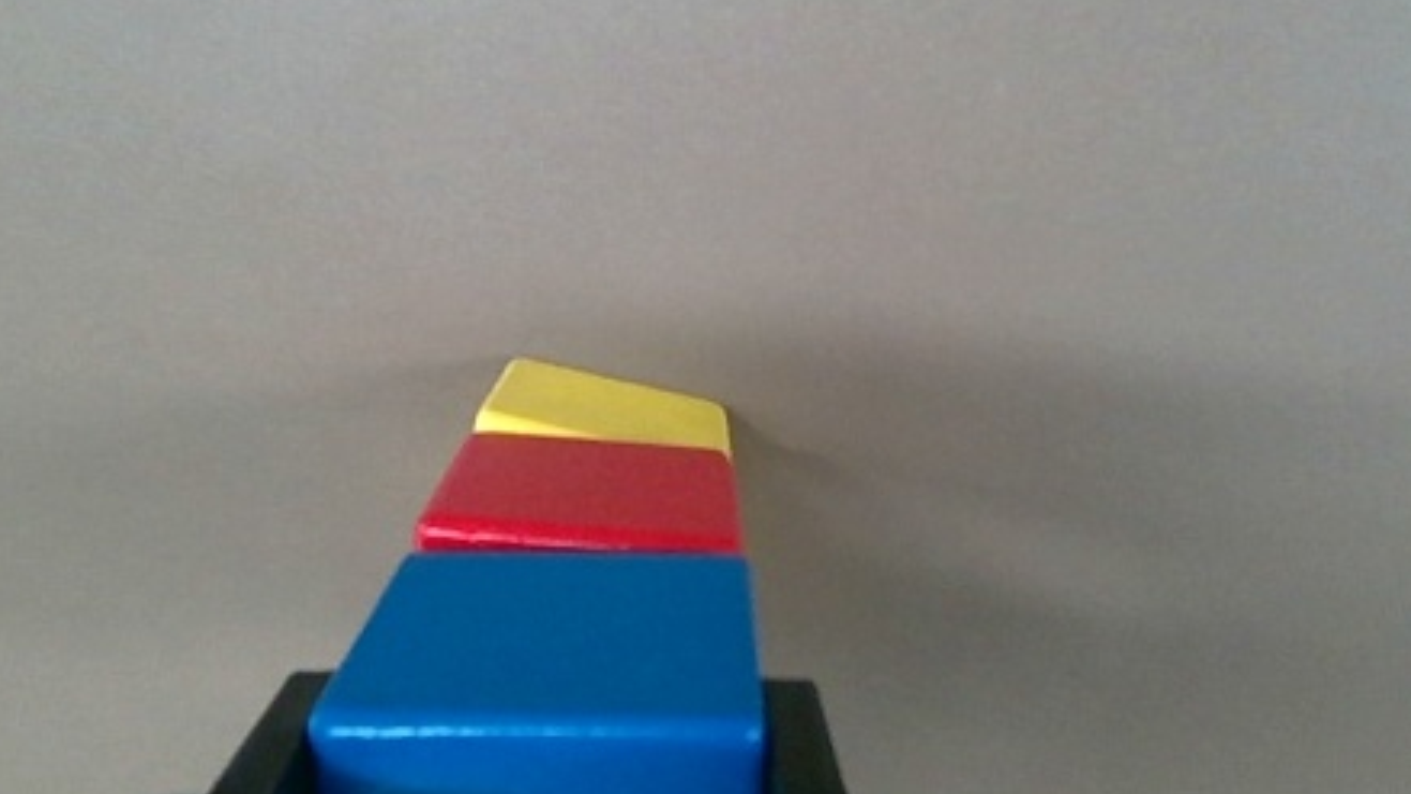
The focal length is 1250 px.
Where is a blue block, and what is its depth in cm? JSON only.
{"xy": [535, 785], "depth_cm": 13.3}
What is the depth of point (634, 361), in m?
0.277
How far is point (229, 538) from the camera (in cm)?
28.8
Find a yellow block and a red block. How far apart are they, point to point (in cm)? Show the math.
Yellow block: pixel (599, 406), depth: about 25.1 cm
Red block: pixel (580, 496), depth: about 19.6 cm
Gap across the image: about 0.9 cm
Depth gap = 25.1 - 19.6 = 5.5 cm
Total distance = sqrt(gap across the image^2 + depth gap^2) = sqrt(0.9^2 + 5.5^2) = 5.6 cm
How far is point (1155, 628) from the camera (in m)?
0.283
